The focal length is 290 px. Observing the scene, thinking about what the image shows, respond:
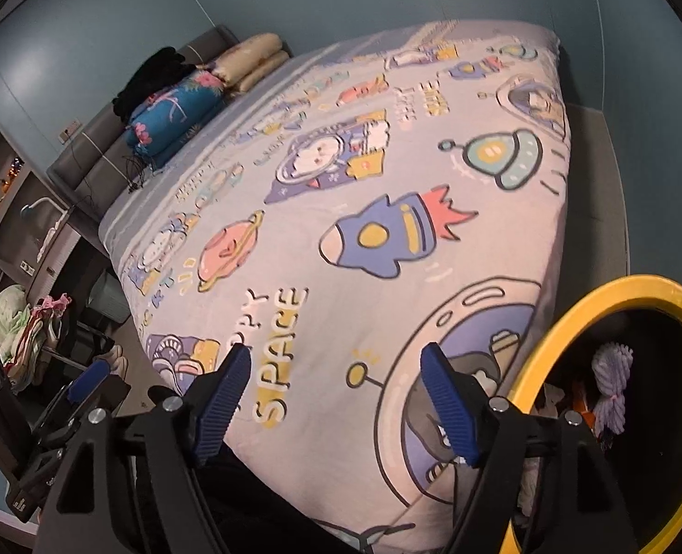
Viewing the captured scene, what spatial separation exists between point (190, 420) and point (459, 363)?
23.6cm

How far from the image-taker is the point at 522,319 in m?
0.24

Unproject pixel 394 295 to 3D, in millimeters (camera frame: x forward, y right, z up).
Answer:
(312, 59, -21)

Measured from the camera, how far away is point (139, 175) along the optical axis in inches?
57.93

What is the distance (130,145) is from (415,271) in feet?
6.31

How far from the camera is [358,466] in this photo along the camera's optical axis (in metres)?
0.23

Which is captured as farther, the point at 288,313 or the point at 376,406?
the point at 288,313

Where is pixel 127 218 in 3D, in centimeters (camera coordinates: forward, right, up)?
(109.8, -105.7, 28.4)

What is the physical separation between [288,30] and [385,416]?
2.31 metres

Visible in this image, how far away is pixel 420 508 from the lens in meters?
0.19

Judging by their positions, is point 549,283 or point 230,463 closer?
point 549,283

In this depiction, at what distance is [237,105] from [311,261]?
4.692 ft

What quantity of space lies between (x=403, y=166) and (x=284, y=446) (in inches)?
16.88

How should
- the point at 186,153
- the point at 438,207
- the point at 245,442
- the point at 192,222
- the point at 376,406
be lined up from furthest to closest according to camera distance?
the point at 186,153
the point at 192,222
the point at 438,207
the point at 245,442
the point at 376,406

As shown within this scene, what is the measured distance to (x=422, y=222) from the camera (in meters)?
0.35

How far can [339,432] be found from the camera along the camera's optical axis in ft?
0.83

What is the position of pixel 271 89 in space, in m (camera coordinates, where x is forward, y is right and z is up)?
(1.191, -0.353, 0.954)

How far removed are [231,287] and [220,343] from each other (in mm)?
101

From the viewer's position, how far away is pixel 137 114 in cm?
109.0

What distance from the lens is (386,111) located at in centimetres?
55.4

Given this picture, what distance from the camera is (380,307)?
31.2 cm

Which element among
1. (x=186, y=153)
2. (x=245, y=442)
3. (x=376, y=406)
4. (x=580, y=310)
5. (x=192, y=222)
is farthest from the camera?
(x=186, y=153)
